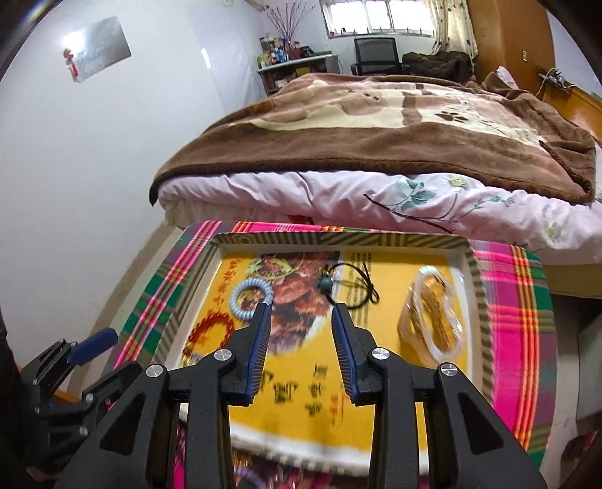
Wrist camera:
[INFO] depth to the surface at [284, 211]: 0.53 meters
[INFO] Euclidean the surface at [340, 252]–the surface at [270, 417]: 0.20 meters
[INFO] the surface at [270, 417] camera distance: 0.17 meters
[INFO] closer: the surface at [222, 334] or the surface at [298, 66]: the surface at [222, 334]
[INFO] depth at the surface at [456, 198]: 0.36 meters
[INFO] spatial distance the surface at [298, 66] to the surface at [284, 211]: 2.22 meters
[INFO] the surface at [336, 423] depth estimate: 0.16 meters
